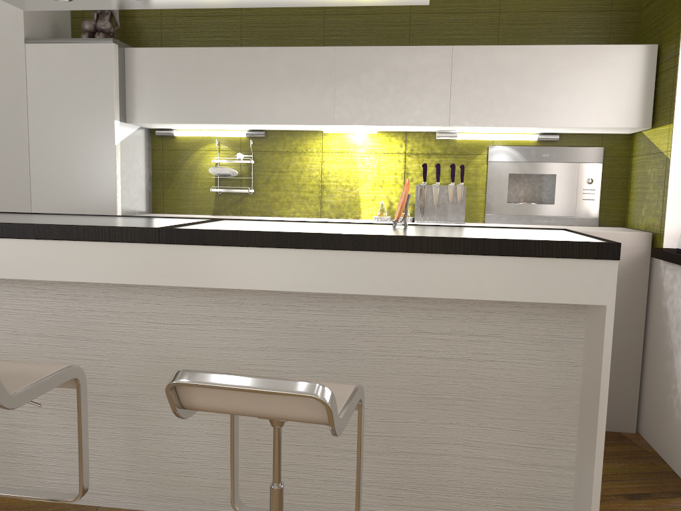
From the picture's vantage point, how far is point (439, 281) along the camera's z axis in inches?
73.9

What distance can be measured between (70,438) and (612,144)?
10.5 ft

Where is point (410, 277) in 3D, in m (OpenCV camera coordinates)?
(0.22, 0.07, 1.89)

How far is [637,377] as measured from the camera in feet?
10.3

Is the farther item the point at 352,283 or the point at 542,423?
the point at 542,423

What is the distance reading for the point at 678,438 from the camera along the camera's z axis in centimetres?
273

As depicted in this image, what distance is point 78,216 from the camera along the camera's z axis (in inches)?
102

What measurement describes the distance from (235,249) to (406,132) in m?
1.97

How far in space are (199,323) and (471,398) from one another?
1035mm

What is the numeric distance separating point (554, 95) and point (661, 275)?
3.57 feet

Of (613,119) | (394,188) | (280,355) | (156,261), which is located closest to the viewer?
(156,261)

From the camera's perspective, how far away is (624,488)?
259 centimetres

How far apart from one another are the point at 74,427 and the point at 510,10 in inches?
124

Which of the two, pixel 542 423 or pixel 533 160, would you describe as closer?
pixel 542 423

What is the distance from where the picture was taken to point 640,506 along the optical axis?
2.44 metres

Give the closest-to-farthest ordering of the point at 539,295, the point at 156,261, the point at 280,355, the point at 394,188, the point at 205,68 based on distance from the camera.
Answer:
the point at 539,295
the point at 156,261
the point at 280,355
the point at 205,68
the point at 394,188

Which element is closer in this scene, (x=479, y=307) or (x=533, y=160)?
(x=479, y=307)

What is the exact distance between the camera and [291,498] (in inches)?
88.3

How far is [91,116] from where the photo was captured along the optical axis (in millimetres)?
3365

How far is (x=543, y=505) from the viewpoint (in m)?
2.12

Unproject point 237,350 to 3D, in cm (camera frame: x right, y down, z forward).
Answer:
(-39, 36, 220)

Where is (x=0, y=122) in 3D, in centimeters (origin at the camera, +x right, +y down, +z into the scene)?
(-198, -77, 343)

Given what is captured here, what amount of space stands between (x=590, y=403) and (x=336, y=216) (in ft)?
6.91
